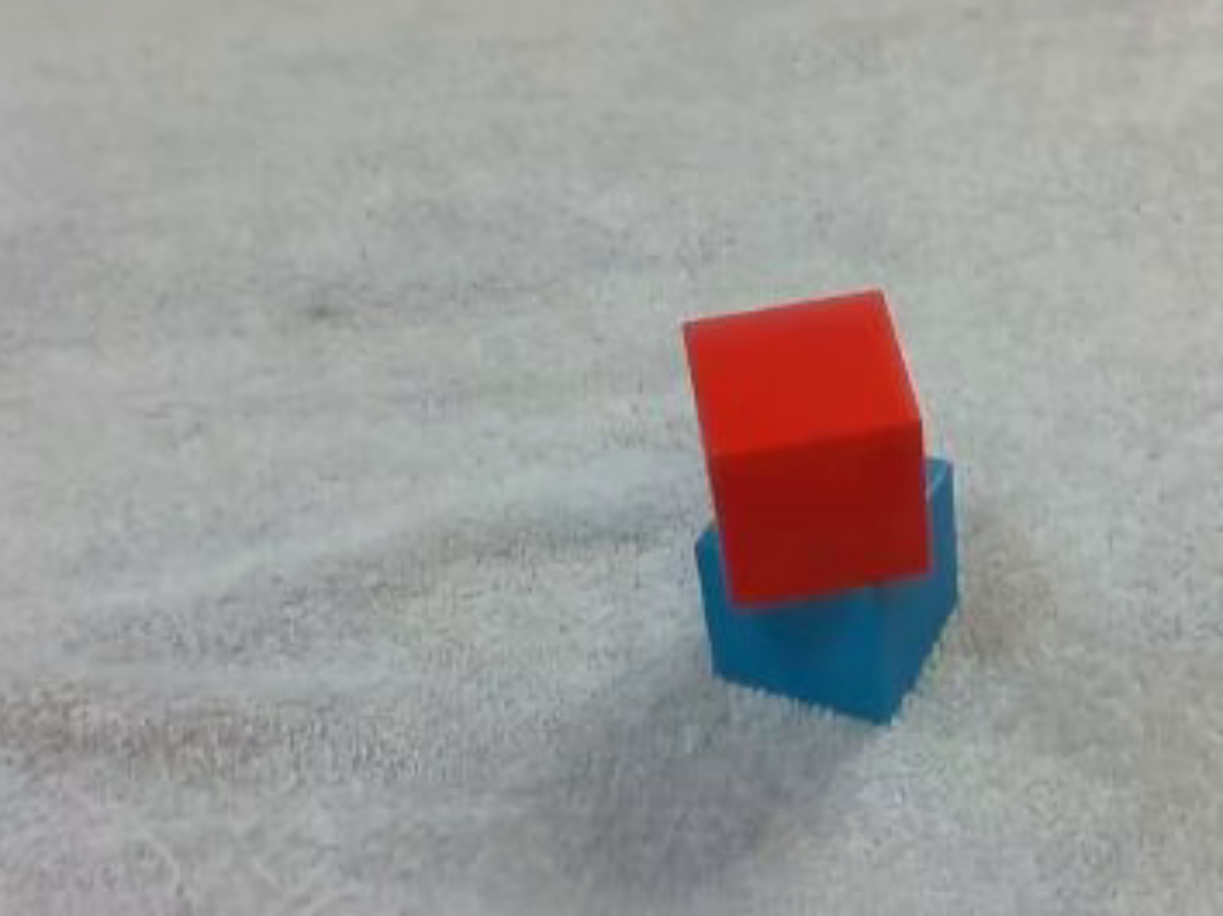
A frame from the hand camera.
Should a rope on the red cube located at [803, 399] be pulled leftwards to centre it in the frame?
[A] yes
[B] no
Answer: [A]
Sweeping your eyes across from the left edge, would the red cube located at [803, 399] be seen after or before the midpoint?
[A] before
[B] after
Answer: [B]
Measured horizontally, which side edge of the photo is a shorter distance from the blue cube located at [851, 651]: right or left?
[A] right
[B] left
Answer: [A]
